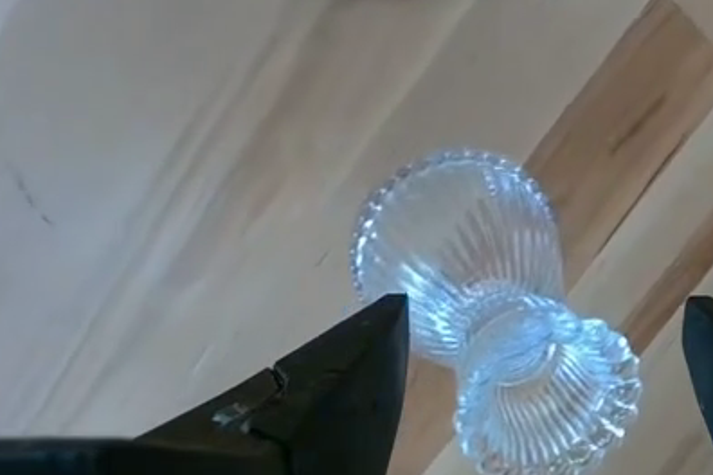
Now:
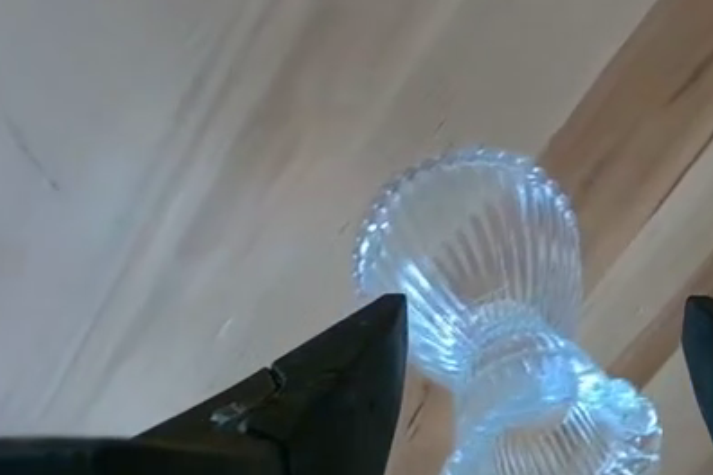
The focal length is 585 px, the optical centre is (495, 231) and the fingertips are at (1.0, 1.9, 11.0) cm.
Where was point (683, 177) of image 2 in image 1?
[628, 215]
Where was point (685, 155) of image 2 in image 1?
[628, 197]
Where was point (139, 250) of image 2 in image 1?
[127, 279]
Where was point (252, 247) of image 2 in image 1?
[236, 276]
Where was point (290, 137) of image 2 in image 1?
[272, 182]
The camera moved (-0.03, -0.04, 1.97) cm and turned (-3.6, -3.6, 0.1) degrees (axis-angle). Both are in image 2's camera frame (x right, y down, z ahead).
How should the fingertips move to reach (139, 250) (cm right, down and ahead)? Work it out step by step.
In image 1: (127, 279)
Lens distortion: small
With the camera's turn undone = (127, 279) rotated by (3.6, 3.6, -0.1) degrees = (178, 242)
Disparity in x = 178 - 139 = 39 px
Pixels from centre = 178 - 495 = -317 px
Depth = (focal length * move right - pixels from centre * move ahead) / disparity = (585 * (-0.03) - (-317) * 1.97) / 39 = (-17.55 - (-624.49)) / 39 = 606.94 / 39 = 15.6 cm
Right of the camera = (x - centre x) * depth / focal length = (139 - 495) * 15.6 / 585 = -9.5 cm
Down from the camera = (y - centre y) * depth / focal length = (250 - 231) * 15.6 / 585 = 0.5 cm
From the fingertips = (right, down, depth) - fingertips = (-9.5, 0.5, 15.6) - (1.0, 1.9, 11.0) = (-10.5, -1.4, 4.6) cm
If I closed now, would that point be between the fingertips? no
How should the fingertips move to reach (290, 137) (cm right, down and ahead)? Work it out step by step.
In image 1: (272, 182)
Lens distortion: small
With the camera's turn undone = (272, 182) rotated by (3.6, 3.6, -0.1) degrees = (312, 147)
Disparity in x = 312 - 290 = 22 px
Pixels from centre = 312 - 495 = -183 px
Depth = (focal length * move right - pixels from centre * move ahead) / disparity = (585 * (-0.03) - (-183) * 1.97) / 22 = (-17.55 - (-360.51)) / 22 = 342.96 / 22 = 15.6 cm
Right of the camera = (x - centre x) * depth / focal length = (290 - 495) * 15.6 / 585 = -5.5 cm
Down from the camera = (y - centre y) * depth / focal length = (137 - 231) * 15.6 / 585 = -2.5 cm
From the fingertips = (right, down, depth) - fingertips = (-5.5, -2.5, 15.6) - (1.0, 1.9, 11.0) = (-6.5, -4.4, 4.6) cm
If I closed now, would that point be between the fingertips? no
